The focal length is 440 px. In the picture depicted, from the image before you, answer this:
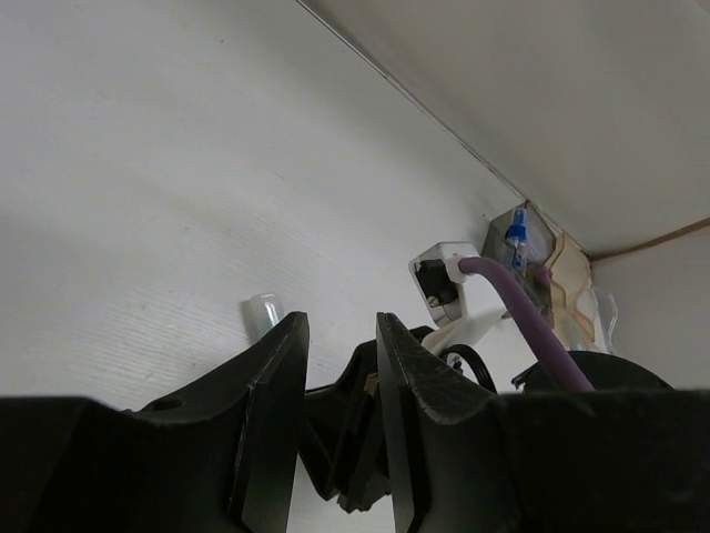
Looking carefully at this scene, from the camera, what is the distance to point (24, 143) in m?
0.268

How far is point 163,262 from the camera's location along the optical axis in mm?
300

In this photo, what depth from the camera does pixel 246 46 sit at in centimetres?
44.0

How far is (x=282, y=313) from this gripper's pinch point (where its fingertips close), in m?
0.208

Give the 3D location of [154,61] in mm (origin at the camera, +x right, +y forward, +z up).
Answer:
(-169, 356, 175)

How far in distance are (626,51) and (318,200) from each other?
1.548 ft

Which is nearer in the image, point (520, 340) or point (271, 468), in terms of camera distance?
point (271, 468)

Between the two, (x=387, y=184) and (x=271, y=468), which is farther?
(x=387, y=184)

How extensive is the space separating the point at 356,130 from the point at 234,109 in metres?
0.162

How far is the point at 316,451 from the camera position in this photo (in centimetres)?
26.2

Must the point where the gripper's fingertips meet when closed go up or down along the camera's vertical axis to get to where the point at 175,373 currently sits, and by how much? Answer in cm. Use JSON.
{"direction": "down", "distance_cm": 4.9}

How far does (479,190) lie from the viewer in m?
0.676

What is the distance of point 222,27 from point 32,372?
35.7 cm

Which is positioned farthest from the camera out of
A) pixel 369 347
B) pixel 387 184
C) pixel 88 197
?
pixel 387 184

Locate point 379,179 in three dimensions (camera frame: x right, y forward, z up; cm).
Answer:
(2.6, 50.8, 10.9)

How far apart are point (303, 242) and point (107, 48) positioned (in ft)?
0.704

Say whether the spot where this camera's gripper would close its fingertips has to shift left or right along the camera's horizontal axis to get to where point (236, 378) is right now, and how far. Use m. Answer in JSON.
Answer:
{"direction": "left", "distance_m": 0.019}

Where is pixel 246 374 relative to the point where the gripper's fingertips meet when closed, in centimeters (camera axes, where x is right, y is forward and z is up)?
(-1.7, -5.9, -0.5)

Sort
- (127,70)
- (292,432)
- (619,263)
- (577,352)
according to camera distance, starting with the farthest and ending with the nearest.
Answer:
(619,263) > (127,70) > (577,352) > (292,432)

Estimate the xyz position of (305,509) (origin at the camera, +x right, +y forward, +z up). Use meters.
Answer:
(-0.037, 0.304, -0.166)

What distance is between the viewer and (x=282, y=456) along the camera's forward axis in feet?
0.353

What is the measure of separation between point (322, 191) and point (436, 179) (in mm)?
222

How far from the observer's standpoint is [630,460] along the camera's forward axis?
0.031m

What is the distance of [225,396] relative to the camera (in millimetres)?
77

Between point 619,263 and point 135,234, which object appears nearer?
point 135,234

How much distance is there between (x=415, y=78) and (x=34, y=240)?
554 mm

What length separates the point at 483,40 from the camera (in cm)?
58.5
